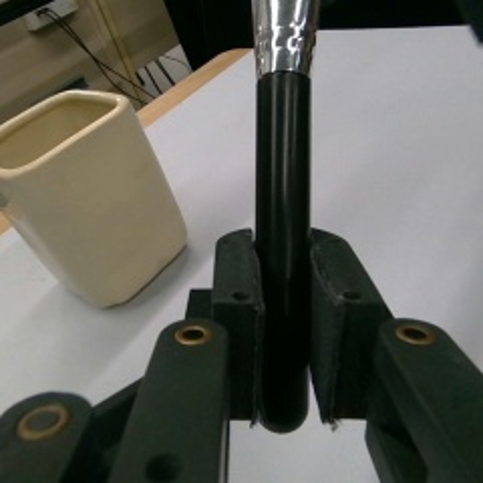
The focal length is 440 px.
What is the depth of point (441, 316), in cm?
21.0
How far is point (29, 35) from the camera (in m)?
1.29
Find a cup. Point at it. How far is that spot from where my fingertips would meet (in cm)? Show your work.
Where the fingertips would meet: pixel (271, 270), depth ≈ 11.4 cm
Cup: pixel (63, 166), depth ≈ 21.2 cm
Forward = object depth - fingertip depth = 21.2 - 11.4 = 9.8 cm
Right of the fingertips ≈ -9.3 cm
Down from the fingertips ≈ -4.4 cm
Total distance = sqrt(forward^2 + right^2 + down^2) = sqrt(9.8^2 + (-9.3)^2 + (-4.4)^2) = 14.2 cm
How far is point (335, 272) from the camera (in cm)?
7.9
